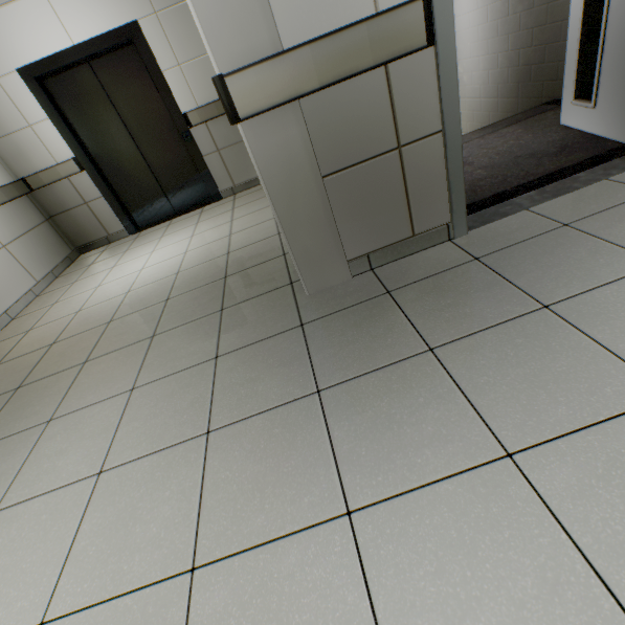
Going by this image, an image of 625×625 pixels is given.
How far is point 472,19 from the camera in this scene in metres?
4.38

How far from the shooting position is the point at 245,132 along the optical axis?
1540 millimetres

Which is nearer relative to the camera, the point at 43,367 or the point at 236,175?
the point at 43,367

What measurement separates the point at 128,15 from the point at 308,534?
533cm

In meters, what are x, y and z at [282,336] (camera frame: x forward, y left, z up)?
(1.80, 0.16, -0.13)

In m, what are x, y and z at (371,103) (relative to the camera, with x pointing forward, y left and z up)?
(1.58, -0.28, 0.99)

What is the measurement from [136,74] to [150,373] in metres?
4.19

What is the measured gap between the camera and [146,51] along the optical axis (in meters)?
3.99

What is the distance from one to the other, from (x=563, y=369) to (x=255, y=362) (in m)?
1.28

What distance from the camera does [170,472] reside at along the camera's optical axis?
4.35 ft

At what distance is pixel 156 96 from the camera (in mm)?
4344

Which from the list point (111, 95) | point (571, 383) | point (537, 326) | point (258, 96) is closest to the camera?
point (571, 383)

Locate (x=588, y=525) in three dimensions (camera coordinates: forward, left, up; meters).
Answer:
(0.79, -0.66, -0.51)

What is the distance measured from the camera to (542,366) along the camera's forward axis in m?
1.16

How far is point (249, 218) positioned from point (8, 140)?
3.31 m

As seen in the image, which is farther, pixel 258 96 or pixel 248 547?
pixel 258 96

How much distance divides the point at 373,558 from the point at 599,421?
758 mm

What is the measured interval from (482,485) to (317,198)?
1.43 m

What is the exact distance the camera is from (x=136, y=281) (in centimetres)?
331

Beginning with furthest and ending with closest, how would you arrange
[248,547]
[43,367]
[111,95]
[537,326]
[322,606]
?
[111,95]
[43,367]
[537,326]
[248,547]
[322,606]

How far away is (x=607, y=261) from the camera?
1.46m

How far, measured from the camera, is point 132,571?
42.0 inches

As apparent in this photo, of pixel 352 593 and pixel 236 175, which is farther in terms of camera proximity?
pixel 236 175
